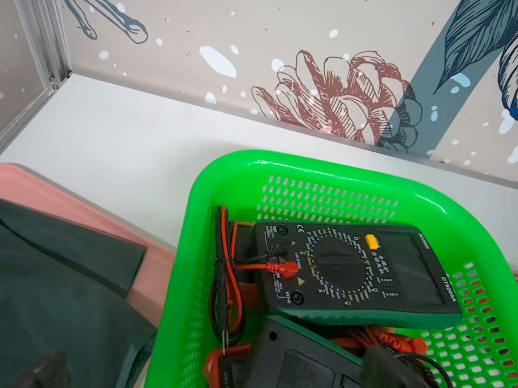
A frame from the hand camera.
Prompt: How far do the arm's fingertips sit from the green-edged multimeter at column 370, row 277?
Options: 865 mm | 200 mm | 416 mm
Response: 200 mm

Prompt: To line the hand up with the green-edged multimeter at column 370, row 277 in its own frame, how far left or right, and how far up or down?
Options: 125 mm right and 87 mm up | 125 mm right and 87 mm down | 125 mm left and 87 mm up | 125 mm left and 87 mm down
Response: 125 mm right and 87 mm down

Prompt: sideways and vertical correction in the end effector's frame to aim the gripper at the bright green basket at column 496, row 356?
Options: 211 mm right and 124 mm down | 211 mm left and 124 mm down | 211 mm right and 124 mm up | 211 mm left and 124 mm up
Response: 211 mm right and 124 mm down

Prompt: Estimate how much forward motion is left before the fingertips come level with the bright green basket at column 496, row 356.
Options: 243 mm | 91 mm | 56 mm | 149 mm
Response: 91 mm

